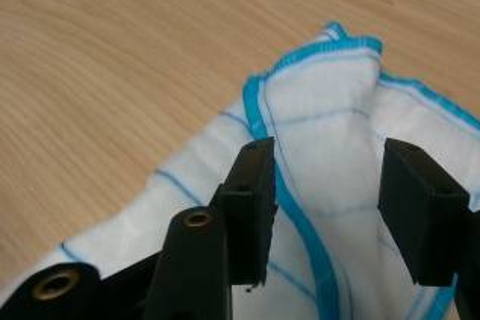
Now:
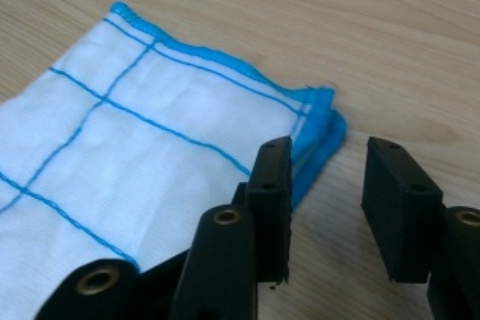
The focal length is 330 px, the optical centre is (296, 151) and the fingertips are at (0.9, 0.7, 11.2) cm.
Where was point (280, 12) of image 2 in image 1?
[459, 59]
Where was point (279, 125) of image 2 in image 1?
out of view
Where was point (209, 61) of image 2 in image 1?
[416, 90]
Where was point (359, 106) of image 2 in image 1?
out of view
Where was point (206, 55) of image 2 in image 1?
[415, 84]
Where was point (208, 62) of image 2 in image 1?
[415, 91]
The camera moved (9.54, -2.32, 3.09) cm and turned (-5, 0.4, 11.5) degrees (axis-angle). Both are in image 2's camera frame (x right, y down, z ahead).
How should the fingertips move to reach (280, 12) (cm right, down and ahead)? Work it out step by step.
Same point in image 1: (459, 59)
Lens distortion: small
Without the rotation = (459, 59) rotated by (5, -0.4, -11.5) degrees = (436, -4)
Parallax in x = 436 - 280 = 156 px
Pixels from centre = 436 - 296 = 140 px
Depth = (focal length × move right - pixels from centre × move ahead) / parallax = (330 × 9.54 - 140 × 3.09) / 156 = (3148.2 - 432.6) / 156 = 2715.6 / 156 = 17.4 cm
Right of the camera = (x - centre x) × depth / focal length = (280 - 296) × 17.4 / 330 = -0.8 cm
Down from the camera = (y - centre y) × depth / focal length = (12 - 151) × 17.4 / 330 = -7.3 cm
Offset = (right, down, depth) - fingertips = (-0.8, -7.3, 17.4) - (0.9, 0.7, 11.2) = (-1.7, -8.0, 6.2) cm
Is that point where the fingertips would close? no
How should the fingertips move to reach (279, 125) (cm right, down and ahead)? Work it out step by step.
Same point in image 1: out of view, so can't triangulate
Estimated depth ≈ 13.0 cm
Right of the camera = (x - centre x) × depth / focal length = (279 - 296) × 13.0 / 330 = -0.7 cm
Down from the camera = (y - centre y) × depth / focal length = (125 - 151) × 13.0 / 330 = -1.0 cm
Offset = (right, down, depth) - fingertips = (-0.7, -1.0, 13.0) - (0.9, 0.7, 11.2) = (-1.6, -1.7, 1.8) cm
Is that point where the fingertips would close? no
